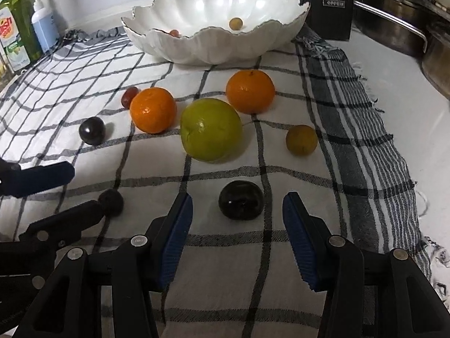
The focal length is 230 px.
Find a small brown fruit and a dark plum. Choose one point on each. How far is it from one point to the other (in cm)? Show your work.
Small brown fruit: at (301, 140), depth ≈ 16.9 cm
Dark plum: at (240, 200), depth ≈ 13.5 cm
Gap in the image plane ≈ 5.9 cm
Depth gap = 16.9 - 13.5 = 3.4 cm
Distance = sqrt(gap in the image plane^2 + depth gap^2) = sqrt(5.9^2 + 3.4^2) = 6.8 cm
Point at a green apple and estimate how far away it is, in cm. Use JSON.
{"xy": [211, 129], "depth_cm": 15.4}
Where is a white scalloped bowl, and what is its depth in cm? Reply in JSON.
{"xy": [271, 37], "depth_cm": 23.3}
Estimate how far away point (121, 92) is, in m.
0.257
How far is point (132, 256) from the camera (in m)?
0.065
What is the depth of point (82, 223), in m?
0.105
